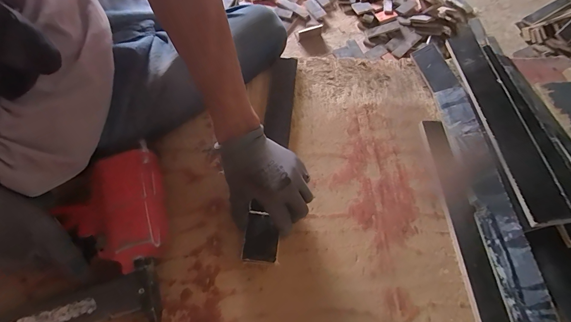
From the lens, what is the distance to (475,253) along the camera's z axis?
1.399 ft

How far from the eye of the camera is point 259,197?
37.9cm

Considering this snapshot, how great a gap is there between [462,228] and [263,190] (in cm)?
30.3

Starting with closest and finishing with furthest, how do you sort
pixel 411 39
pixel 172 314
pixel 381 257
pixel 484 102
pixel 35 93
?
pixel 35 93
pixel 172 314
pixel 381 257
pixel 484 102
pixel 411 39

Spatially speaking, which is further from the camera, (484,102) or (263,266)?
(484,102)

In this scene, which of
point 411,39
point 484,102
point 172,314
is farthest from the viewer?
point 411,39

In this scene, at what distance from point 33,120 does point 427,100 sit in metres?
0.600

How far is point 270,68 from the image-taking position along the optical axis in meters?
0.587

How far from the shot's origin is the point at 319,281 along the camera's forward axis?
415mm

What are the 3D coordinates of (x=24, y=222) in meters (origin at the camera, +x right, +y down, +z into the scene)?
(-0.290, 0.068, 0.335)

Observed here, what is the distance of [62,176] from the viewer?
1.182 ft

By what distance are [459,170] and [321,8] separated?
1.418 metres

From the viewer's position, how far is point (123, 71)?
1.342 ft

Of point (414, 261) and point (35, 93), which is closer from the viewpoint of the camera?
point (35, 93)

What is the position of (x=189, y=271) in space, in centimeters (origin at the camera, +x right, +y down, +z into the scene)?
(-13.2, 15.1, 41.5)

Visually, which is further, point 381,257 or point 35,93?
point 381,257

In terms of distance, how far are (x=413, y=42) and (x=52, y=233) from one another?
1.587m

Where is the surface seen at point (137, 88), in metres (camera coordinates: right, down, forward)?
(-0.204, -0.099, 0.414)

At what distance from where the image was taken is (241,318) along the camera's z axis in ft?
1.283

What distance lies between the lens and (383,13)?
63.13 inches

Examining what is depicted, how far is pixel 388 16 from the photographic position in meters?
1.590

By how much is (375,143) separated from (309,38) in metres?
1.218

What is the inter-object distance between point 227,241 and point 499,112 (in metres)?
0.469
